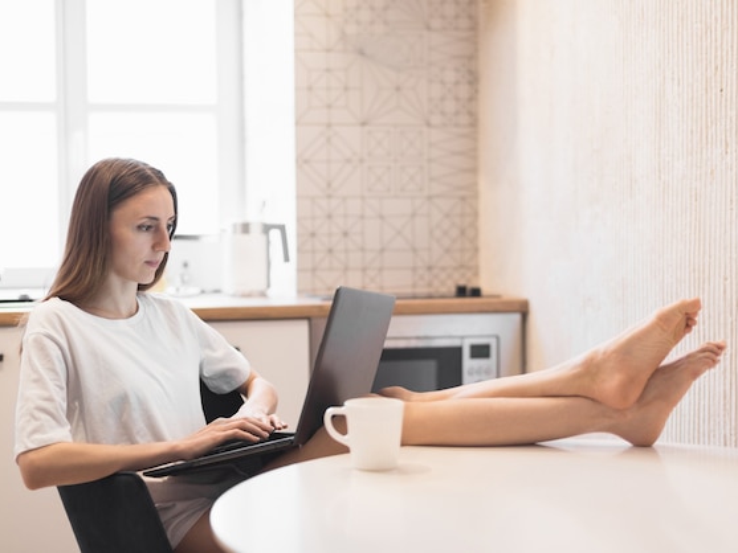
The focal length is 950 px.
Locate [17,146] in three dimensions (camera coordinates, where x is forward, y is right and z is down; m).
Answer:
(3.42, -1.27, -0.47)

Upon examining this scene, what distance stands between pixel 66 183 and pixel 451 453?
250 centimetres

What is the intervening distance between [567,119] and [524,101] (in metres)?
0.32

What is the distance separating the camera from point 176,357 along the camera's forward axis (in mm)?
1728

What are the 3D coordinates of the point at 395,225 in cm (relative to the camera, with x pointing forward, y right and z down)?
(314, 9, -17)

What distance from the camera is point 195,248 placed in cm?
352

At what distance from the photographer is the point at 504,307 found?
2805mm

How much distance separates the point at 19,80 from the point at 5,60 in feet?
0.28

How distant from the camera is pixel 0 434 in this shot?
247 cm

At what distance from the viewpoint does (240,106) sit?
3.60 metres

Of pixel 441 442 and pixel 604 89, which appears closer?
pixel 441 442

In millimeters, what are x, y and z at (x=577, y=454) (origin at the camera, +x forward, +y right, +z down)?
(1324, 289, 248)

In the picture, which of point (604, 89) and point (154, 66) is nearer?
point (604, 89)

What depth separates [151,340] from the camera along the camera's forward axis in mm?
1698

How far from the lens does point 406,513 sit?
100cm

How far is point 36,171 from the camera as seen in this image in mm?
3439

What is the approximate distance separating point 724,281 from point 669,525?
975 millimetres

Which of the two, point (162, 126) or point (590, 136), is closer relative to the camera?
point (590, 136)

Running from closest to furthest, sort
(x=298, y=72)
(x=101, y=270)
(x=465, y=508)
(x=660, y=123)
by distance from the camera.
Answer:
(x=465, y=508) → (x=101, y=270) → (x=660, y=123) → (x=298, y=72)

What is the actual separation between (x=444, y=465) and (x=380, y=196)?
1941 millimetres

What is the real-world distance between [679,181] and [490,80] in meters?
1.22

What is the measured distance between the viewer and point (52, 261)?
3.45 m

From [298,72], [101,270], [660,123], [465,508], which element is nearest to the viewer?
[465,508]
